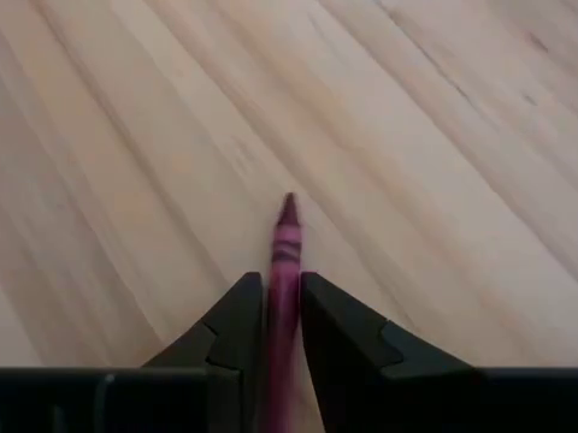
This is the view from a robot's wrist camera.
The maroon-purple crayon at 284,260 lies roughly 0.3 in from the fingertips.
